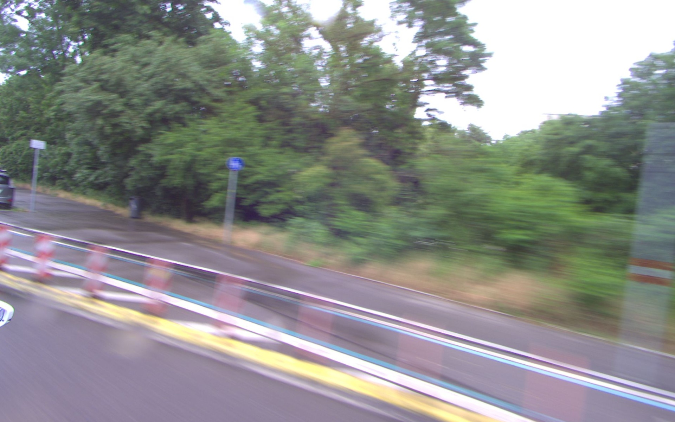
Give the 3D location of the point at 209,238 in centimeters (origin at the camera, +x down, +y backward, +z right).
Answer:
(62, -1223, -457)

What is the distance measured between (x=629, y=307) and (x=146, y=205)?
68.8ft

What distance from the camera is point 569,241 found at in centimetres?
723

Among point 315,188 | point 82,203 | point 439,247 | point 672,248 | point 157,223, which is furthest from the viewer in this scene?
point 82,203

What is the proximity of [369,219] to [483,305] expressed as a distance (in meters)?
4.64

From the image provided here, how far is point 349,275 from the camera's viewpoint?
8.55 meters

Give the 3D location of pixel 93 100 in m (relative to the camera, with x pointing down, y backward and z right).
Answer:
(-3.96, -11.90, -8.42)

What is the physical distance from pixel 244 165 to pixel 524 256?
28.5ft

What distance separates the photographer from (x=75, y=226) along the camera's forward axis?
11.3 metres

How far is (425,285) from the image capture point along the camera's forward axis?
7.61 meters

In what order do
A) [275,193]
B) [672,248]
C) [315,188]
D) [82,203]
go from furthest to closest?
[82,203] > [275,193] > [315,188] > [672,248]

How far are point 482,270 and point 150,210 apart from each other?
17.3 meters

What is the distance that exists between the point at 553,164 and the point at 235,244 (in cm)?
2056

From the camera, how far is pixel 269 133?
13.9m

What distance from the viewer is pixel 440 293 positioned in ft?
23.9

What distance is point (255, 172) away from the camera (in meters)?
12.0

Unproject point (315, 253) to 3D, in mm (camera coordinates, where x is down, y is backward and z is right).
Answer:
(891, -9723, -656)

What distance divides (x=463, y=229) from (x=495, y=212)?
1019 mm

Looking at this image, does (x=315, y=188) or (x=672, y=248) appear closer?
(x=672, y=248)

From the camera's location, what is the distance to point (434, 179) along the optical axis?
7.81 m

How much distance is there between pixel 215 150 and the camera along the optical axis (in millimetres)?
11478

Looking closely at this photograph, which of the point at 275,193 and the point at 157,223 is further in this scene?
the point at 157,223

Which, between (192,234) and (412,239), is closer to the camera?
(412,239)
